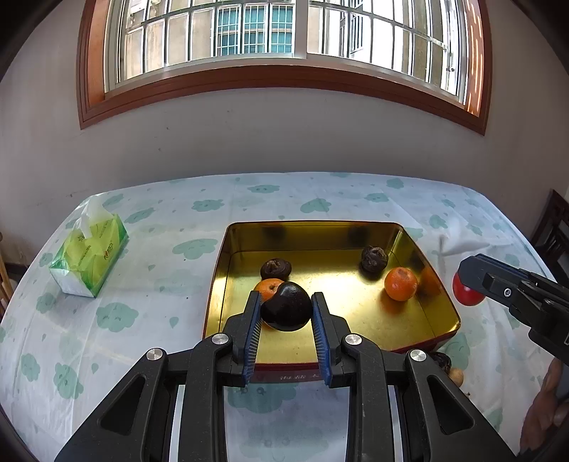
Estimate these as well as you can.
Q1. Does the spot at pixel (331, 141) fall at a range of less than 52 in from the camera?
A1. Yes

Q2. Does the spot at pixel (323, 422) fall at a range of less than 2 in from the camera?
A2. No

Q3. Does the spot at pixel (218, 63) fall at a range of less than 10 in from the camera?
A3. No

